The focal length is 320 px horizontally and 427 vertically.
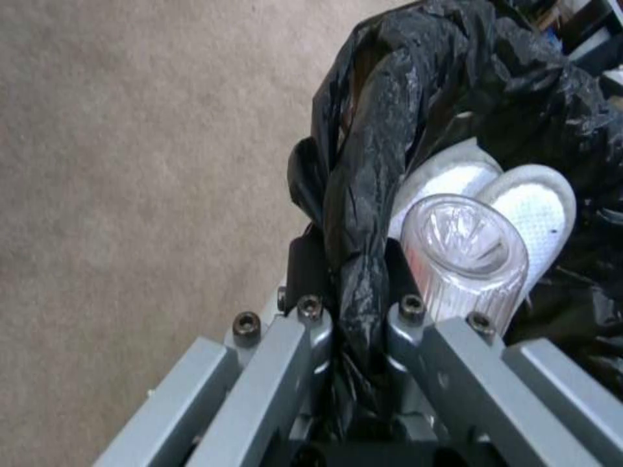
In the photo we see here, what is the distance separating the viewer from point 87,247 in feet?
1.419

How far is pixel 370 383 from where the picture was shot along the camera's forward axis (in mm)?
88

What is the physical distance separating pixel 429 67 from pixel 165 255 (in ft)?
1.507

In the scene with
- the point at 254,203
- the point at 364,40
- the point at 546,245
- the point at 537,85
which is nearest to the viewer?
the point at 364,40

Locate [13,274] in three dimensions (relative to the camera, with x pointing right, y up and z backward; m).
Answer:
(-0.364, -0.037, -0.380)

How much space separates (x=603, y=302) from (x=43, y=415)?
0.534 metres

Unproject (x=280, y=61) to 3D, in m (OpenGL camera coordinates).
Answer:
(-0.080, 0.323, -0.792)

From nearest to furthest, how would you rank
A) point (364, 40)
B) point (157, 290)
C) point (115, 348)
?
point (364, 40)
point (115, 348)
point (157, 290)

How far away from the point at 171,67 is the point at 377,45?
58.9cm

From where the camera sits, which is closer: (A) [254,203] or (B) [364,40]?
(B) [364,40]

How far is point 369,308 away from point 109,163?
52.1cm

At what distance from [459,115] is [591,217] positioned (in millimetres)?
110

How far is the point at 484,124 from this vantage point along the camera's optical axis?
18.1 centimetres

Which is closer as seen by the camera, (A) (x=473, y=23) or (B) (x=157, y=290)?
(A) (x=473, y=23)

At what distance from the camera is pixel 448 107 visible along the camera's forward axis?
16.2cm

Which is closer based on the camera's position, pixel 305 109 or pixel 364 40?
pixel 364 40

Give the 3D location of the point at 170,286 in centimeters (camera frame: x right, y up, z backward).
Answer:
(-21.6, -6.1, -48.0)

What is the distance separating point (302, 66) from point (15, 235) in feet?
2.149

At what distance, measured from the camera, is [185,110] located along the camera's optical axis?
590 mm

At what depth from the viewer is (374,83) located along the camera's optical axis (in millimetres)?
112

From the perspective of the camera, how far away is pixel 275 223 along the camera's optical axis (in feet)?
2.063

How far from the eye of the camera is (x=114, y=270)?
44.3 cm

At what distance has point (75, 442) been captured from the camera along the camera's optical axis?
36.5 cm
